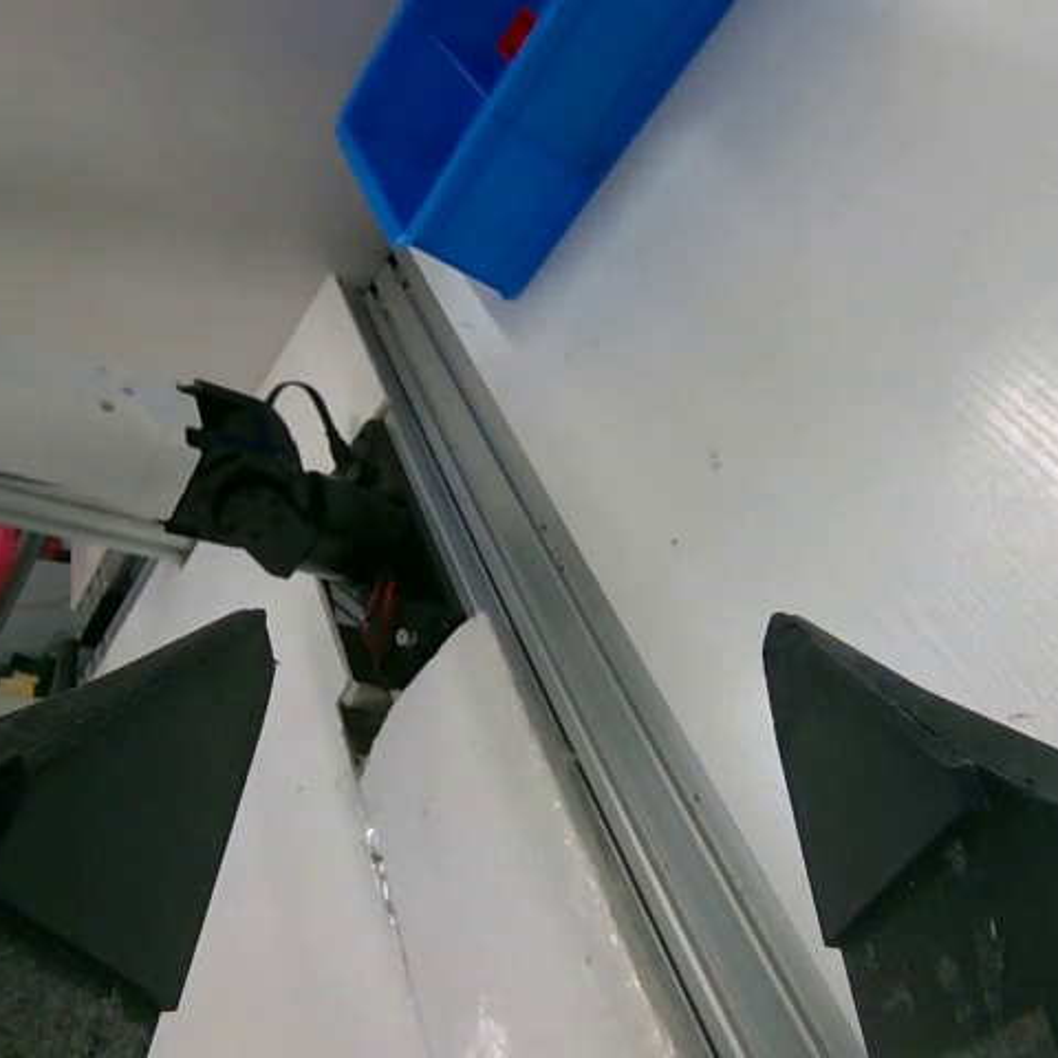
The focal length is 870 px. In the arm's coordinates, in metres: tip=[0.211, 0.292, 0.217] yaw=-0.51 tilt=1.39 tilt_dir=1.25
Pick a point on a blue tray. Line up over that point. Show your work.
Blue tray: pixel (492, 111)
Where the gripper would land: (983, 766)
Offset right in the picture ≈ -0.140 m
Offset up in the picture ≈ 0.335 m
Picture right, in the arm's axes = (cos(yaw), sin(yaw)) = (cos(-0.51), sin(-0.51)) = (0.873, -0.488)
Picture up, in the arm's axes = (-sin(yaw), cos(yaw)) = (0.488, 0.873)
Move = offset right × picture right + offset up × picture up = -0.140 × (0.873, -0.488) + 0.335 × (0.488, 0.873) = (0.041, 0.361) m
Goal = tip + move = (0.211, 0.292) + (0.041, 0.361) = (0.252, 0.653) m
Length of the move = √(0.041² + 0.361²) = 0.363 m
Lined up before moving (within 0.02 m)? 0.363 ≥ 0.02, so no
